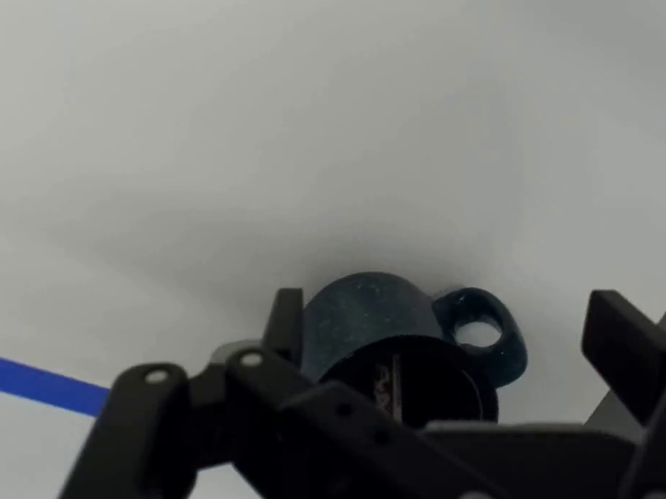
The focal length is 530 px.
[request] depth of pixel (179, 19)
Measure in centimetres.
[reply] 26 cm
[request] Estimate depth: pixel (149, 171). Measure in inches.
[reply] 11 in
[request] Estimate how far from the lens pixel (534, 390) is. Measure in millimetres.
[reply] 379 mm
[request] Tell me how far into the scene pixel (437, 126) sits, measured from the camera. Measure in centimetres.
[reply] 30 cm
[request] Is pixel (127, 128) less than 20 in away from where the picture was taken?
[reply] Yes
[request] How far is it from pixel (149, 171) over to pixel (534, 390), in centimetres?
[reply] 30 cm
